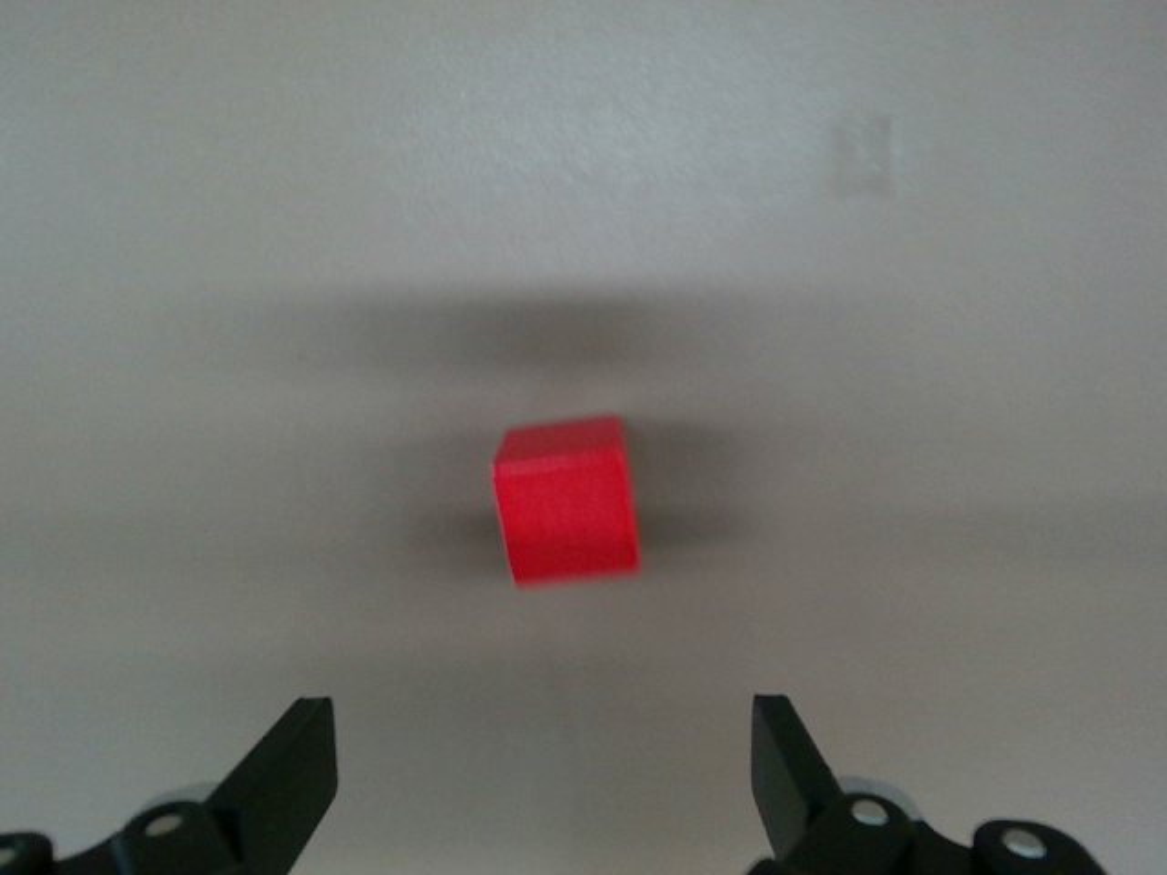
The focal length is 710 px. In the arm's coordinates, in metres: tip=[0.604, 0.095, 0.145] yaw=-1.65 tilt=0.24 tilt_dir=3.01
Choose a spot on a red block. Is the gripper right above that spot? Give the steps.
Red block: at (560, 473)
Spot straight below the gripper: (563, 532)
Gap right in the image ≈ -0.001 m
Gap up in the image ≈ 0.023 m
Image right, in the arm's axes = (cos(yaw), sin(yaw)) = (cos(-1.65), sin(-1.65)) = (-0.079, -0.997)
Image up, in the arm's axes = (-sin(yaw), cos(yaw)) = (0.997, -0.079)
Move = gap right · image right + gap up · image up = -0.001 · (-0.079, -0.997) + 0.023 · (0.997, -0.079) = (0.023, -0.001) m
New position = tip + move = (0.604, 0.095) + (0.023, -0.001) = (0.627, 0.094) m
Distance to move = √(0.023² + (-0.001)²) = 0.023 m
Lined up (within 0.02 m)? 0.023 ≥ 0.02, so no
